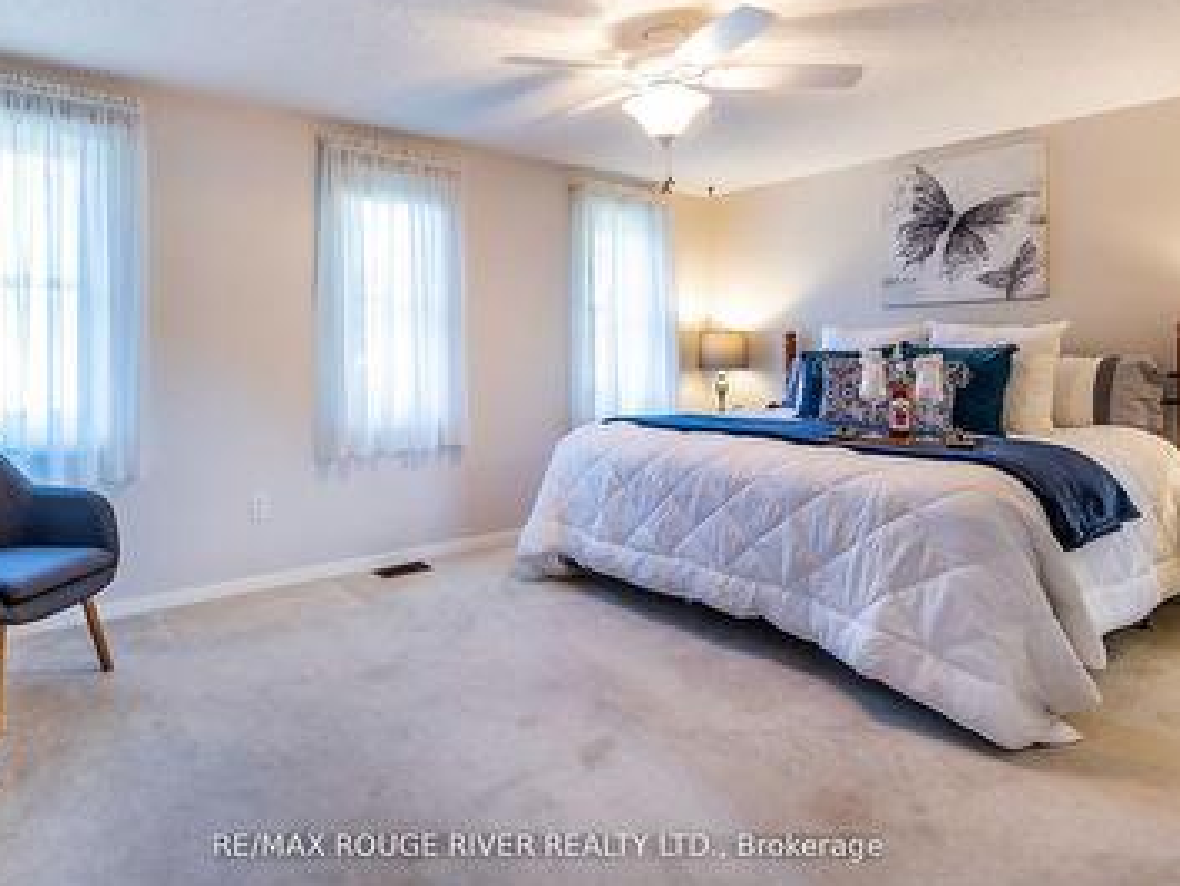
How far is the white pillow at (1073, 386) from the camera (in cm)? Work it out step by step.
Edge pixels: (1078, 356), (1074, 427)
True size: about 33.5 cm
Size in the image = sqrt((1078 - 1074)^2 + (427 - 356)^2) = 71 px
Focal length: about 760 px
Depth = focal length * true size / size in the image = 760 * 33.5 / 71 = 358.6 cm
